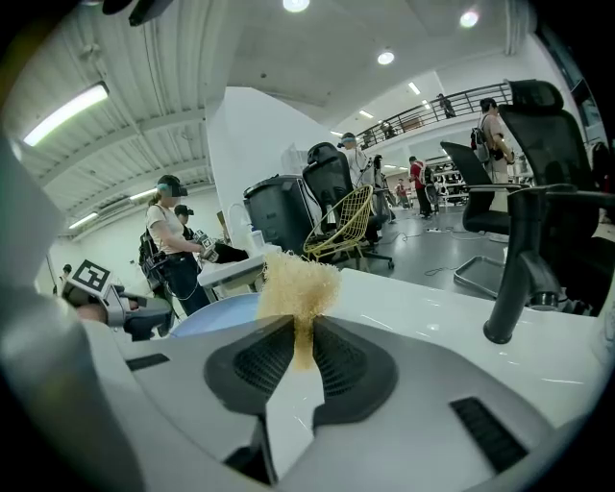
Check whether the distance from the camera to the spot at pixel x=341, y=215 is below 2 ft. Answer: no
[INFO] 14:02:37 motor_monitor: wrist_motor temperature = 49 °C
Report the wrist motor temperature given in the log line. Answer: 49 °C
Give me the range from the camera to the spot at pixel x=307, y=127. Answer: roughly 8.6 ft
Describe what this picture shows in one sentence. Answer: A gripper holds a tan, porous piece of material over a white table in a large bright room with office chairs and several people, some wearing headsets.
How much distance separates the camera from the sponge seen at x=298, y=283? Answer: roughly 0.4 ft
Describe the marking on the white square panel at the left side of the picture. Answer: It has a black-and-white blocky square pattern, like a fiducial marker.
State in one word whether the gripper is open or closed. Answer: Closed
